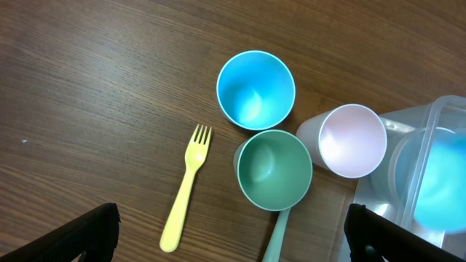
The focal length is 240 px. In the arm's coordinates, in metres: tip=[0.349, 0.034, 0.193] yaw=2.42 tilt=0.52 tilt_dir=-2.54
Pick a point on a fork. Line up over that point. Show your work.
Fork: at (198, 145)
Spot straight below the gripper: (209, 164)
Offset right in the picture ≈ -0.013 m
Offset up in the picture ≈ 0.024 m
Picture right, in the arm's axes = (cos(yaw), sin(yaw)) = (cos(2.42), sin(2.42)) = (-0.751, 0.661)
Picture up, in the arm's axes = (-sin(yaw), cos(yaw)) = (-0.661, -0.751)
Move = offset right · picture right + offset up · picture up = -0.013 · (-0.751, 0.661) + 0.024 · (-0.661, -0.751) = (-0.006, -0.027) m
New position = tip + move = (0.349, 0.034) + (-0.006, -0.027) = (0.343, 0.007) m
Distance to move = √((-0.006)² + (-0.027)²) = 0.028 m
Lined up before moving (within 0.02 m)? 0.028 ≥ 0.02, so no
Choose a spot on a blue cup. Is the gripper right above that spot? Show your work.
Blue cup: at (256, 90)
Spot straight below the gripper: (209, 164)
Offset right in the picture ≈ 0.059 m
Offset up in the picture ≈ 0.096 m
Picture right, in the arm's axes = (cos(yaw), sin(yaw)) = (cos(2.42), sin(2.42)) = (-0.751, 0.661)
Picture up, in the arm's axes = (-sin(yaw), cos(yaw)) = (-0.661, -0.751)
Move = offset right · picture right + offset up · picture up = 0.059 · (-0.751, 0.661) + 0.096 · (-0.661, -0.751) = (-0.108, -0.033) m
New position = tip + move = (0.349, 0.034) + (-0.108, -0.033) = (0.241, 0.001) m
Distance to move = √((-0.108)² + (-0.033)²) = 0.113 m
Lined up (within 0.02 m)? 0.113 ≥ 0.02, so no
